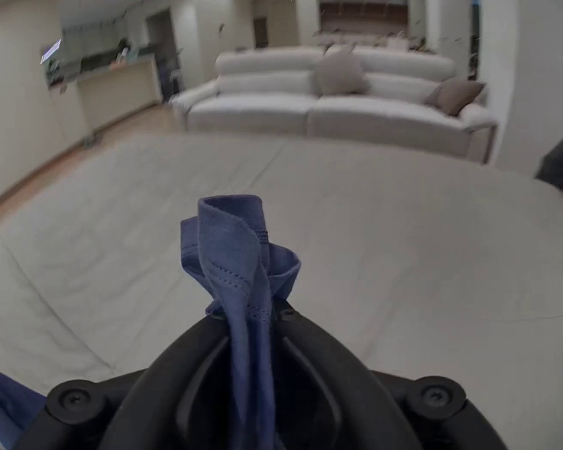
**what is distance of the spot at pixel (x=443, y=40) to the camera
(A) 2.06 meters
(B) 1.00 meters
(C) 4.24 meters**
(A) 2.06 meters

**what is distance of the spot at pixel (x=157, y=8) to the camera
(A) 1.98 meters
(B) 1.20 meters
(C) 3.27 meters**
(C) 3.27 meters

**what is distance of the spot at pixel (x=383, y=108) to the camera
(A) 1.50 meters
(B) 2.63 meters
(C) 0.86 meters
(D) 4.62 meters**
(A) 1.50 meters

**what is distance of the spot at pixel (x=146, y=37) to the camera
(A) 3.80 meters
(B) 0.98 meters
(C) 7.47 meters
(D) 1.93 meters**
(A) 3.80 meters

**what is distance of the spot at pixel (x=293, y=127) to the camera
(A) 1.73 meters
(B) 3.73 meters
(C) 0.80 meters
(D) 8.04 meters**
(A) 1.73 meters

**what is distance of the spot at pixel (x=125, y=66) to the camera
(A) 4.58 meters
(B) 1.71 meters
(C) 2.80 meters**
(C) 2.80 meters

